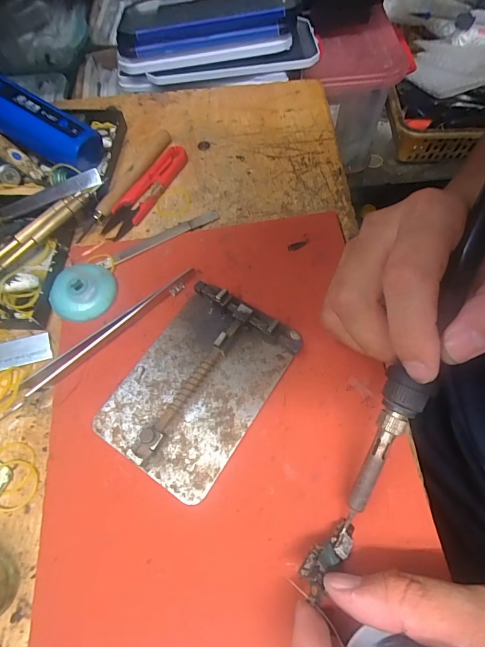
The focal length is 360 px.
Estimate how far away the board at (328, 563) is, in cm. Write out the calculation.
Opposite edges: (352, 524), (307, 596)
Physical span parallel to the image plane: about 4.1 cm
Span in the image = sqrt((352 - 307)^2 + (596 - 524)^2) = 85 px
Distance from the camera = focal length * physical span / span in the image = 360 * 4.1 / 85 = 17.4 cm
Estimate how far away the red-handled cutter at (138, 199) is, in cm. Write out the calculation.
Opposite edges: (184, 149), (111, 238)
Physical span parallel to the image plane: about 9.3 cm
Span in the image = sqrt((184 - 111)^2 + (238 - 149)^2) = 115 px
Distance from the camera = focal length * physical span / span in the image = 360 * 9.3 / 115 = 29.1 cm
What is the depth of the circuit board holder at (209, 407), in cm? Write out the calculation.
Opposite edges: (247, 303), (142, 470)
Physical span parallel to the image plane: about 11.8 cm
Span in the image = sqrt((247 - 142)^2 + (470 - 303)^2) = 197 px
Distance from the camera = focal length * physical span / span in the image = 360 * 11.8 / 197 = 21.6 cm
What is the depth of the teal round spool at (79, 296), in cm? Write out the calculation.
Opposite edges: (49, 292), (117, 292)
Physical span parallel to the image plane: about 4.6 cm
Span in the image = 117 - 49 = 68 px
Distance from the camera = focal length * physical span / span in the image = 360 * 4.6 / 68 = 24.4 cm
